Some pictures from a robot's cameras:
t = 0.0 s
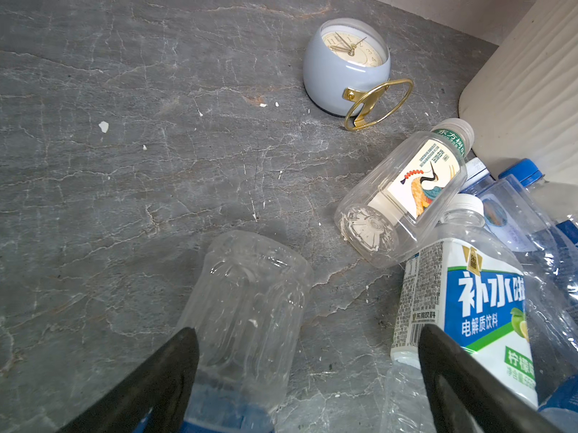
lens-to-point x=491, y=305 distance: 13 centimetres
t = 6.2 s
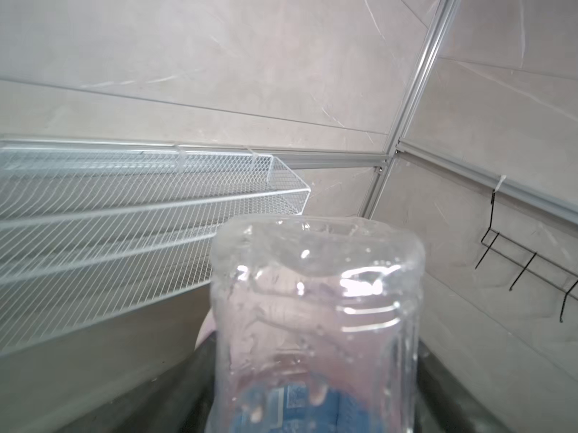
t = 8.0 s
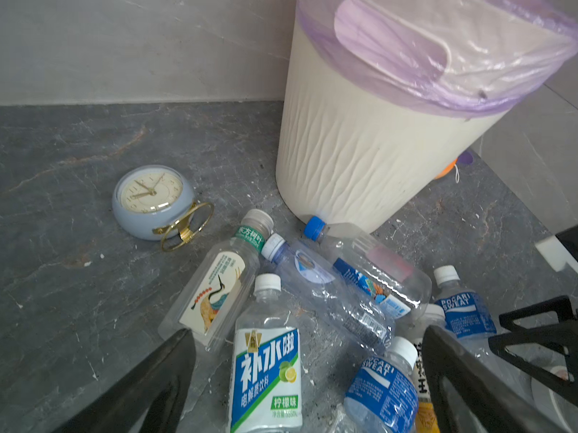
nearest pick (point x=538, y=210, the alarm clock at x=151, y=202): the alarm clock at x=151, y=202
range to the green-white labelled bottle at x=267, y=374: 22 centimetres
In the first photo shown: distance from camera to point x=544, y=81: 20 centimetres
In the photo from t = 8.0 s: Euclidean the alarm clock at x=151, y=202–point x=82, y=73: 28 centimetres
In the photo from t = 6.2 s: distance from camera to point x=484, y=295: 58 centimetres
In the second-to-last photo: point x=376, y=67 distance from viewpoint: 51 centimetres
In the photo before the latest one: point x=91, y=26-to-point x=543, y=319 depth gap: 26 centimetres
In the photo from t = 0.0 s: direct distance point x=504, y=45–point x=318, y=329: 35 centimetres
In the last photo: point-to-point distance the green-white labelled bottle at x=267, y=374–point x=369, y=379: 10 centimetres
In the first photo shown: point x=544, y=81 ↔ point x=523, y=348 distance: 23 centimetres
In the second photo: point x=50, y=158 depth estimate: 26 centimetres
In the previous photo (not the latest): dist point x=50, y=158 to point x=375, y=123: 60 centimetres
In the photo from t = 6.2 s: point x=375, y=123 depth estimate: 60 centimetres
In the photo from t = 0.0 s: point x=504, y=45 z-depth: 25 centimetres
